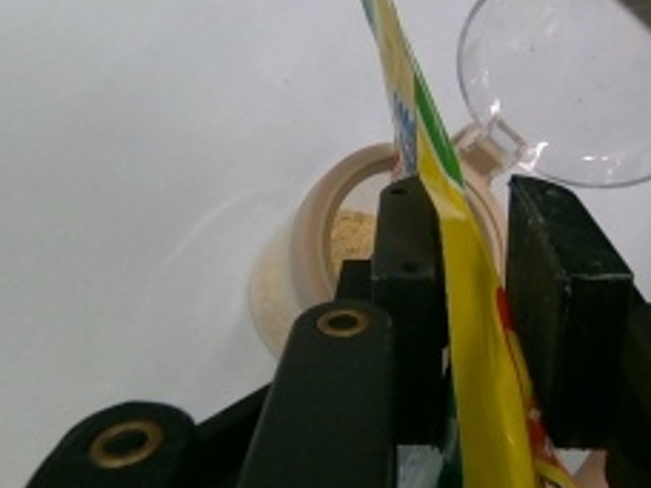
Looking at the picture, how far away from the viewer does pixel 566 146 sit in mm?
200

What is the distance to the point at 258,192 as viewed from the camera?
0.297 metres

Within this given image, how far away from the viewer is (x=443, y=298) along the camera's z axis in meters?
0.086

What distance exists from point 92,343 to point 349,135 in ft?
0.497

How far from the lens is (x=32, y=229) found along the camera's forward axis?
267 millimetres

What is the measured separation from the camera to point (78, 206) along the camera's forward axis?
27.4cm

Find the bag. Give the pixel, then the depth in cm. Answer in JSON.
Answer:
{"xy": [478, 349], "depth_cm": 8.3}

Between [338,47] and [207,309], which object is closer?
[207,309]

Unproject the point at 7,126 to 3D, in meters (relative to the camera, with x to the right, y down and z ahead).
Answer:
(-0.130, -0.049, 0.273)

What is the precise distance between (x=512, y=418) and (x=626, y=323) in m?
0.019

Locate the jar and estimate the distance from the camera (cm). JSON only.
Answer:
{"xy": [326, 244], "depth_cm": 20.3}

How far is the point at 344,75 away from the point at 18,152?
0.154 metres

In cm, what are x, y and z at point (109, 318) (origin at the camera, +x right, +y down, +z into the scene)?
(-8.6, 3.0, 26.7)

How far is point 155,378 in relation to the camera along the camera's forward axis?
267 millimetres

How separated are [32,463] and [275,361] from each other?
9.7 cm

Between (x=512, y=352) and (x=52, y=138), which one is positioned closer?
(x=512, y=352)

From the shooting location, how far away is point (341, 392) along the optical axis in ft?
0.212

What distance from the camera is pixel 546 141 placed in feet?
0.663

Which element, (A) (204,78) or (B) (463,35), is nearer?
(B) (463,35)
